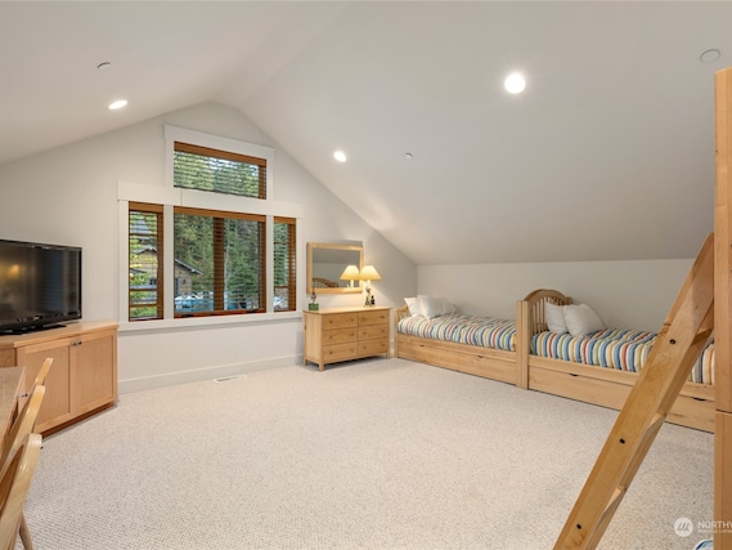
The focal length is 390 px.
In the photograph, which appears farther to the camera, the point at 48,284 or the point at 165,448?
the point at 48,284

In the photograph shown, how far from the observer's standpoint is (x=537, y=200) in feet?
12.4

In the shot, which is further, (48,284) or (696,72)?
(48,284)

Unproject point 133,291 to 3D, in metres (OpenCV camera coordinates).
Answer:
(-2.36, 0.17, 3.87)

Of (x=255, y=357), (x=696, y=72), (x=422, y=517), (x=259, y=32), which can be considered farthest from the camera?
(x=255, y=357)

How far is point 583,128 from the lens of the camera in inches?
114

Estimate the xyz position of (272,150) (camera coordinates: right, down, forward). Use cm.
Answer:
(-116, -154, 476)

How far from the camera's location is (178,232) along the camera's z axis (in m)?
4.12

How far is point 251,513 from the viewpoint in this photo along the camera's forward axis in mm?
1886

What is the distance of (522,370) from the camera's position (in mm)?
3967

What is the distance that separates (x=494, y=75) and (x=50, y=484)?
12.4 feet

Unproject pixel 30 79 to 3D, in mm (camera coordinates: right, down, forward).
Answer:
(-1773, -1031, 2007)

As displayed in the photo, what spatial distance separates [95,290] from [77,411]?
1172 millimetres

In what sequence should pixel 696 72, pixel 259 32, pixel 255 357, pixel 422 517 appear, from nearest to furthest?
pixel 422 517, pixel 696 72, pixel 259 32, pixel 255 357

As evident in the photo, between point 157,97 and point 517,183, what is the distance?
3.29 meters

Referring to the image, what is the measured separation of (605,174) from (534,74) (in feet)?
3.61

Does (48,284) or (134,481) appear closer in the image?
(134,481)

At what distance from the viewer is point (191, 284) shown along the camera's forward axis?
4.22 metres

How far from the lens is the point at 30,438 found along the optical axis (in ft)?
2.80

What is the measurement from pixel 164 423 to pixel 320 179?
3371 millimetres

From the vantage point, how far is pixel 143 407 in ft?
11.0

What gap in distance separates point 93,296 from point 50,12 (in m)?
2.72

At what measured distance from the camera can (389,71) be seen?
3.13 meters
